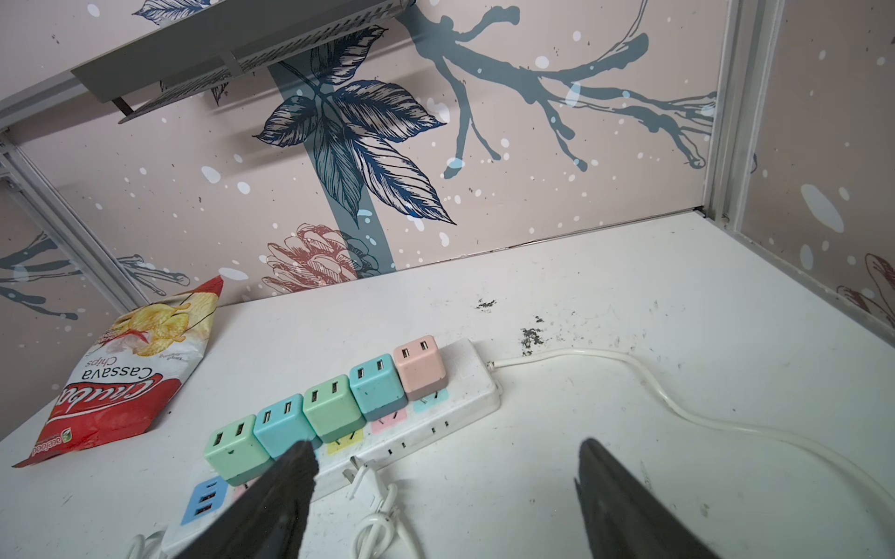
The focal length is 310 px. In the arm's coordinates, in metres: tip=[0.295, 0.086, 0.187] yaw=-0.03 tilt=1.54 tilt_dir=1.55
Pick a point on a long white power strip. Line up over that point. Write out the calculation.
Long white power strip: at (464, 381)
Where the gripper would land: below the picture
Error right in the picture ≈ -0.016 m
Error up in the picture ≈ 0.161 m
Picture right, in the arm's axes = (cos(yaw), sin(yaw)) = (cos(-0.03), sin(-0.03)) = (1.000, -0.030)
Picture up, in the arm's axes = (-sin(yaw), cos(yaw)) = (0.030, 1.000)
Move = error right × picture right + error up × picture up = -0.016 × (1.000, -0.030) + 0.161 × (0.030, 1.000) = (-0.011, 0.161) m
New position = tip + move = (0.295, 0.086) + (-0.011, 0.161) = (0.284, 0.247) m
Distance to move = √((-0.011)² + 0.161²) = 0.161 m
Already lined up (within 0.02 m)? 0.161 ≥ 0.02, so no
